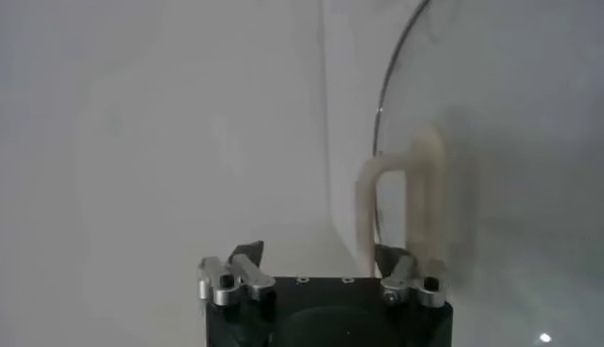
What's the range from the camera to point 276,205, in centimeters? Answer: about 55.8 centimeters
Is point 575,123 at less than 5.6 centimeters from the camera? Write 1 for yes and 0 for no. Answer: 0
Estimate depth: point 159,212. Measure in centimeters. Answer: about 53.0 centimeters
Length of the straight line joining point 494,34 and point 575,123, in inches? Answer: about 2.4 inches
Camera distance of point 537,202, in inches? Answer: about 5.2 inches
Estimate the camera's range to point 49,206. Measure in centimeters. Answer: about 49.9 centimeters
